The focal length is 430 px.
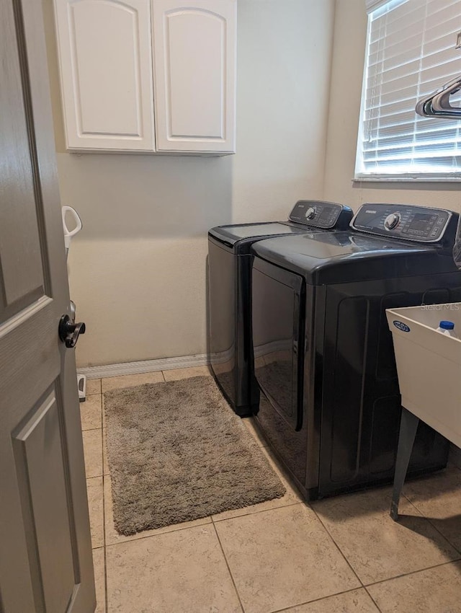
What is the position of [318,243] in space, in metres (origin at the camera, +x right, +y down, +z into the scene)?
(0.37, -0.27, 1.81)

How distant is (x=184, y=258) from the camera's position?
9.23ft

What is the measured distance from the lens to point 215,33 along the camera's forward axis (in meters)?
2.21

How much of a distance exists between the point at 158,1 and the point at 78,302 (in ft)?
5.60

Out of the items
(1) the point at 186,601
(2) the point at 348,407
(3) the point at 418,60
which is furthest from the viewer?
(3) the point at 418,60

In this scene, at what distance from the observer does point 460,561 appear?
144 centimetres

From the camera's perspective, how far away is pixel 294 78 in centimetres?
272

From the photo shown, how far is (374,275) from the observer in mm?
1531

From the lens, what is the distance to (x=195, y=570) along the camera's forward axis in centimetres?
143

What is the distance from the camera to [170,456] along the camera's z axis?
2008 mm

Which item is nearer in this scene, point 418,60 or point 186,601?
point 186,601

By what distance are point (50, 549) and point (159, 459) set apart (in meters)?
1.06

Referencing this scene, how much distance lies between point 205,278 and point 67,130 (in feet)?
3.95

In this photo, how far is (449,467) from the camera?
191cm

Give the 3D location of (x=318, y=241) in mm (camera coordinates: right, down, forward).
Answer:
(385, -285, 1867)

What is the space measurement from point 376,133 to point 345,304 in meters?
1.33

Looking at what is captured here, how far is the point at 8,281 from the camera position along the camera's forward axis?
29.5 inches

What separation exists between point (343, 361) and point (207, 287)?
1.48 m

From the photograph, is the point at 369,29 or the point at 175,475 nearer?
the point at 175,475

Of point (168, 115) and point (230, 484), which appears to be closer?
point (230, 484)

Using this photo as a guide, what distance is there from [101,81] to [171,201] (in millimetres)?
773

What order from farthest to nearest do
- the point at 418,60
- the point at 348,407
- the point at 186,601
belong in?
1. the point at 418,60
2. the point at 348,407
3. the point at 186,601

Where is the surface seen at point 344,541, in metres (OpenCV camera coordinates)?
(0.41, 0.84, 1.54)
